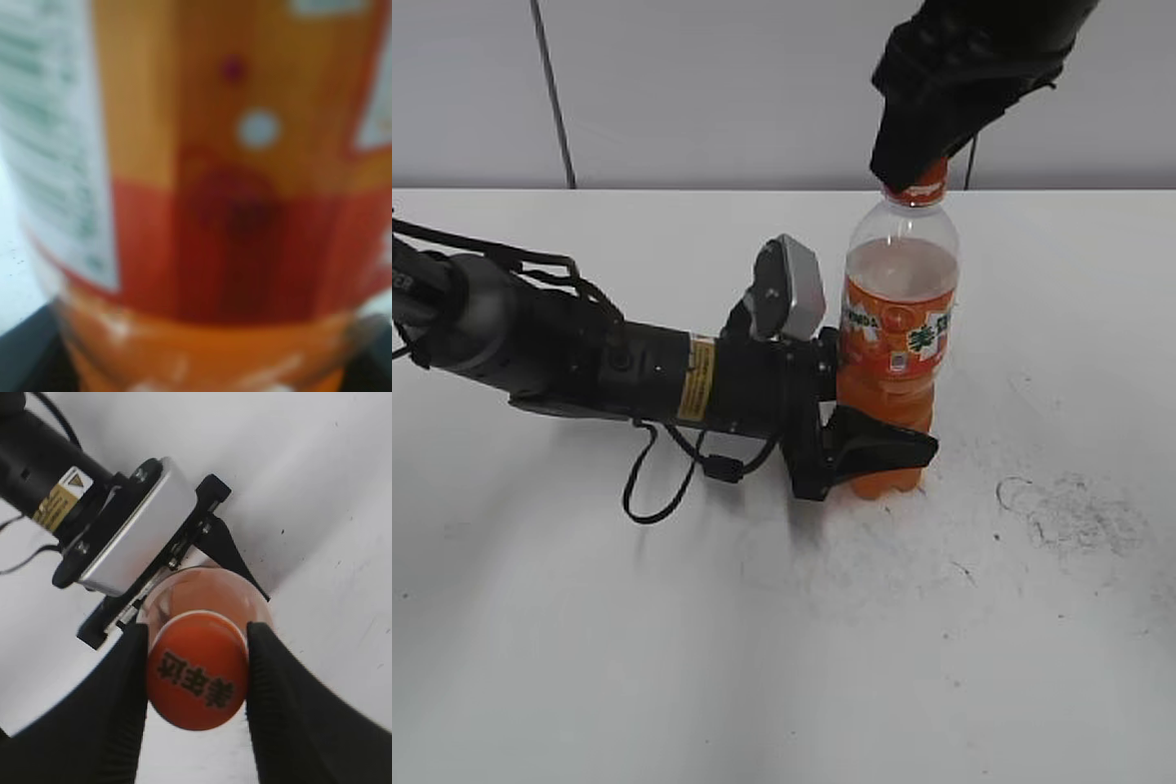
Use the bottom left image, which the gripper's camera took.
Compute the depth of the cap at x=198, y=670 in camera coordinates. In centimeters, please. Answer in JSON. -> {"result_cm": 10.7}
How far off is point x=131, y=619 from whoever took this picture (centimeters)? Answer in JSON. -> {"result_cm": 27.6}
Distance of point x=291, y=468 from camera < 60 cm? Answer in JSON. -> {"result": true}
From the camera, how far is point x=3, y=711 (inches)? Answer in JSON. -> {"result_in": 14.6}
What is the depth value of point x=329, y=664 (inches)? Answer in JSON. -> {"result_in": 13.4}
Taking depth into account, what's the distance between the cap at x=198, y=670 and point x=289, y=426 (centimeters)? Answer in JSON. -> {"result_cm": 28.0}
